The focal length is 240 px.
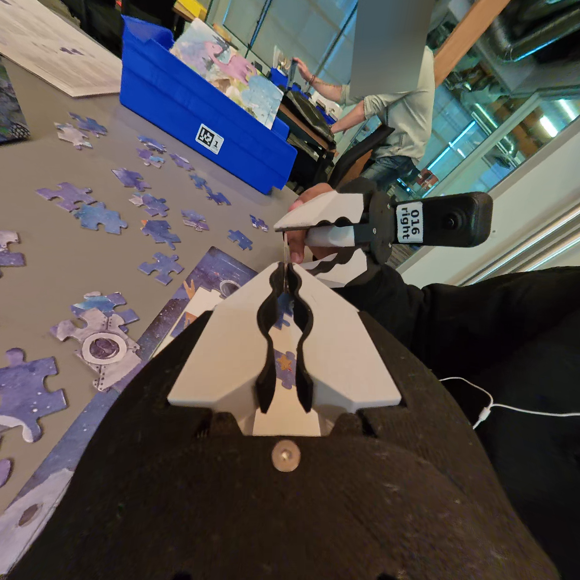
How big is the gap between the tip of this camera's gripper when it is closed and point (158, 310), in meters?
0.117

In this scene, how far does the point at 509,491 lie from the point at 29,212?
466 millimetres

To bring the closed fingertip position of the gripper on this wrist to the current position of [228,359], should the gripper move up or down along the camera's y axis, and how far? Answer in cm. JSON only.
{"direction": "down", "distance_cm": 3.6}

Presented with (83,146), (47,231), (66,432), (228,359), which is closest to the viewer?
(228,359)

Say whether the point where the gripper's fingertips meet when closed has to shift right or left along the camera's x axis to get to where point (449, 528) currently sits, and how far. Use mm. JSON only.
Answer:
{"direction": "right", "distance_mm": 27}

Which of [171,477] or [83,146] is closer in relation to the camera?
[171,477]

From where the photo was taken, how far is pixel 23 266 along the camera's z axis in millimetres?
158

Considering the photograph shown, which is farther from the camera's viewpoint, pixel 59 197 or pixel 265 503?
pixel 59 197

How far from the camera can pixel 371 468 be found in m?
0.048

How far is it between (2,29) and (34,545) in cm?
57.3

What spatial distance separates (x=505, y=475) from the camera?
231mm

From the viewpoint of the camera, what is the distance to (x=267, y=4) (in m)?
4.335

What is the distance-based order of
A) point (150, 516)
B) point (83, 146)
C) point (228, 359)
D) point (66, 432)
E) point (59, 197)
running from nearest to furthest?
point (150, 516) < point (228, 359) < point (66, 432) < point (59, 197) < point (83, 146)

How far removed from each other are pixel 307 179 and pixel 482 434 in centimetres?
197.9

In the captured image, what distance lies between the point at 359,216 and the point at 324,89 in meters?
2.442

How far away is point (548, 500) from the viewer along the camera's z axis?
208 mm

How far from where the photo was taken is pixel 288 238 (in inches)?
10.35

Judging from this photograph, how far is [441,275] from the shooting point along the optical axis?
9.600ft

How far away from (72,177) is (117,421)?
273 millimetres

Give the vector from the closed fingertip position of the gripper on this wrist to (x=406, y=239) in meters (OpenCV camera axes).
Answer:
(0.123, -0.039, 0.104)

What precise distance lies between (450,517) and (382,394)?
2.6 cm

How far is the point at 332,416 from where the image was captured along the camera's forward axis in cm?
7.1

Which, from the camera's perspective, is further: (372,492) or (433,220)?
(433,220)

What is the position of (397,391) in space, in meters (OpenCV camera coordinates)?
(0.030, 0.028, 0.067)

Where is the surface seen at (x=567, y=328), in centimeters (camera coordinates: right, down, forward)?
(30.3, 4.2, 26.6)

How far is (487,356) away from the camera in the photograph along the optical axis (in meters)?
0.327

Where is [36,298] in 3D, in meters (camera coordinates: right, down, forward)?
(-0.157, 0.005, 0.150)
